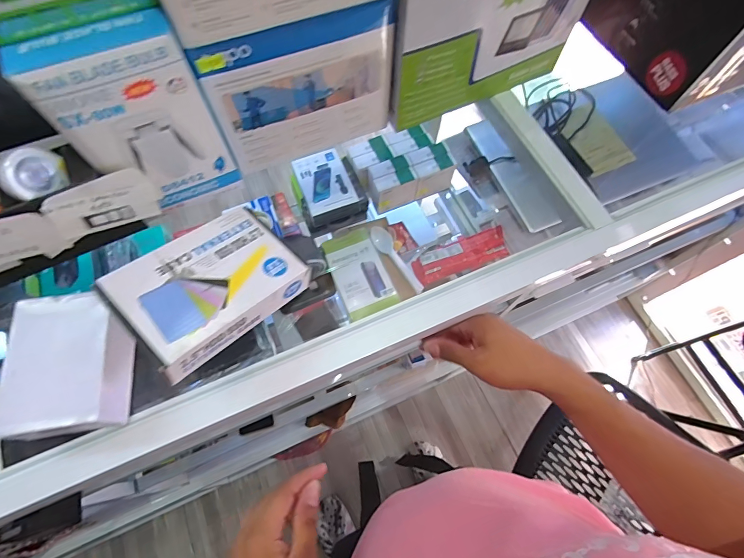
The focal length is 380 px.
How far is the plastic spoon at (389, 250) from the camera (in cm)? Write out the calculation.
Edges: (372, 226), (421, 292)
Actual size across the view ≈ 14.5 cm
Apparent size = √((421 − 372)² + (292 − 226)²) = 82 px
Distance = focal length × actual size ÷ apparent size = 380 × 14.5 ÷ 82 = 67.2 cm
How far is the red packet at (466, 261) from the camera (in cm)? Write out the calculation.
Edges: (414, 274), (504, 237)
Actual size across the view ≈ 17.2 cm
Apparent size = √((504 − 414)² + (274 − 237)²) = 97 px
Distance = focal length × actual size ÷ apparent size = 380 × 17.2 ÷ 97 = 67.4 cm
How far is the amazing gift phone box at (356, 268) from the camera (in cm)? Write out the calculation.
Edges: (341, 235), (377, 313)
Actual size across the view ≈ 14.9 cm
Apparent size = √((377 − 341)² + (313 − 235)²) = 86 px
Distance = focal length × actual size ÷ apparent size = 380 × 14.9 ÷ 86 = 65.8 cm
